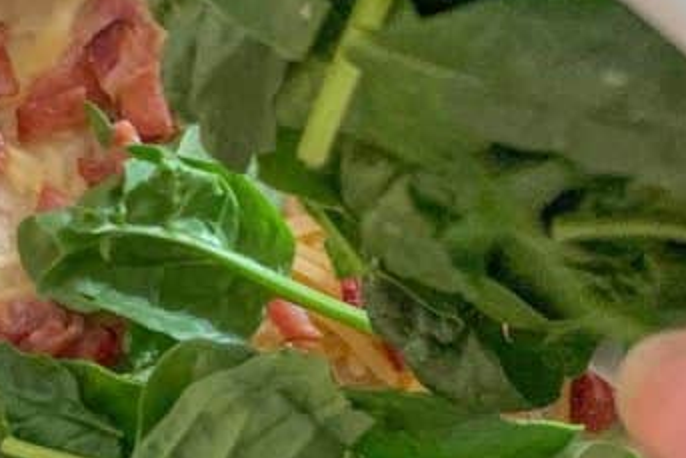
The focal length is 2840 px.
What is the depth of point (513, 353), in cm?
41.4
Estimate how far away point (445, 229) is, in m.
0.38
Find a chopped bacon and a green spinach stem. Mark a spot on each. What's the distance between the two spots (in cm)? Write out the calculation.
Chopped bacon: at (103, 71), depth ~ 54.4 cm
Green spinach stem: at (355, 29), depth ~ 36.3 cm
Gap across the image ~ 3.8 cm
Depth gap = 54.4 - 36.3 = 18.1 cm
Total distance = sqrt(gap across the image**2 + depth gap**2) = sqrt(3.8**2 + 18.1**2) = 18.5 cm
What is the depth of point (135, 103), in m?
0.54
